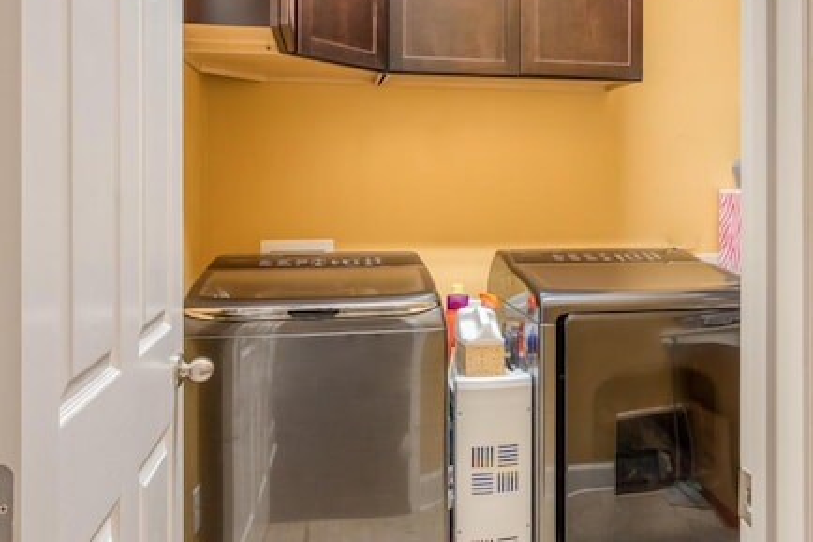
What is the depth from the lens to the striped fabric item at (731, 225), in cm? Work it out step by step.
Opposite edges: (729, 189), (729, 271)
Physical size across the line of sight: about 31.6 cm
Apparent size = 271 - 189 = 82 px
Focal length: about 590 px
Depth = focal length * physical size / apparent size = 590 * 31.6 / 82 = 227.4 cm
